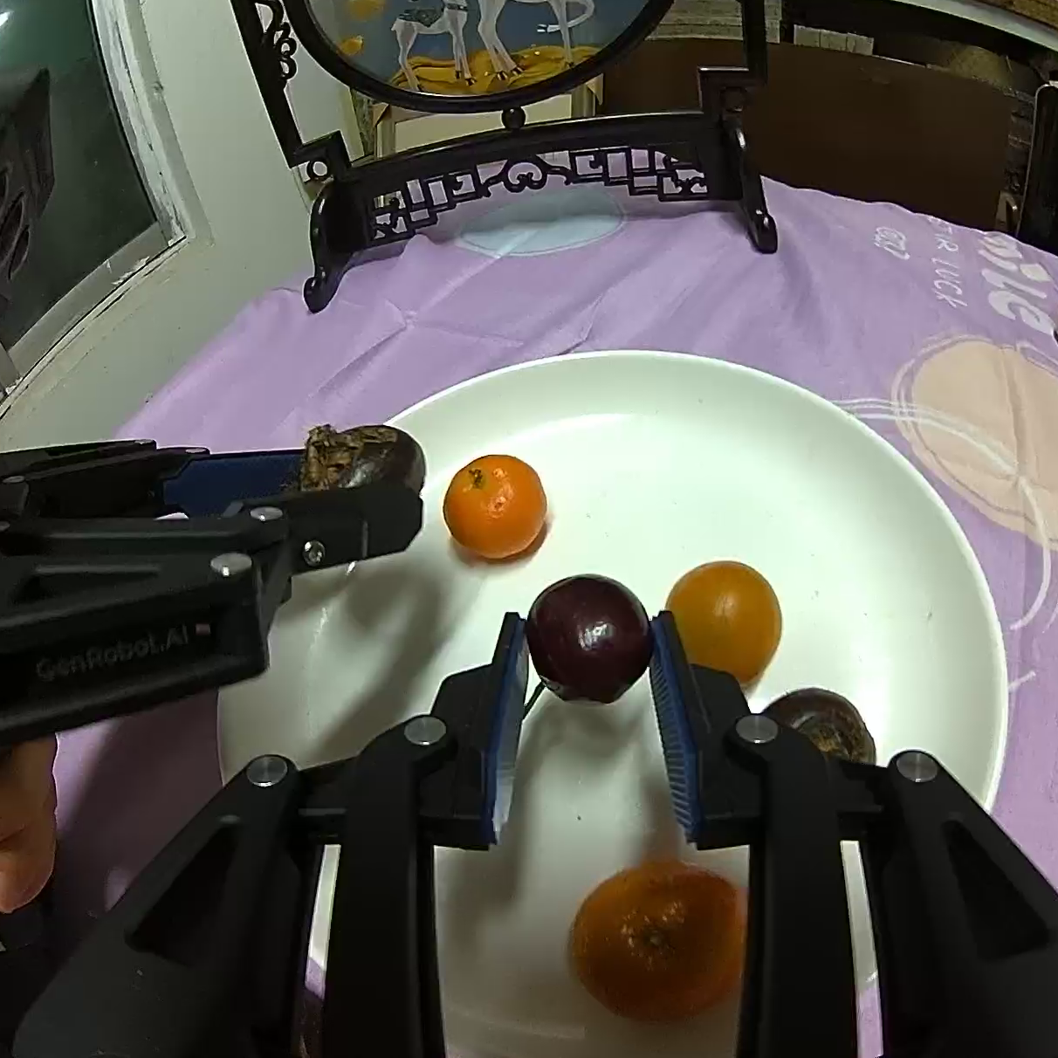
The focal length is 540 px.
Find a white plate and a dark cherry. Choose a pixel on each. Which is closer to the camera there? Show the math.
White plate: pixel (669, 464), depth: about 21.5 cm
Dark cherry: pixel (587, 630), depth: about 10.7 cm
Compare the depths: 10.7 < 21.5
Answer: dark cherry
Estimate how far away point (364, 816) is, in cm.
5.5
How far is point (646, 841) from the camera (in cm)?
13.0
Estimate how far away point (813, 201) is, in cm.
41.9
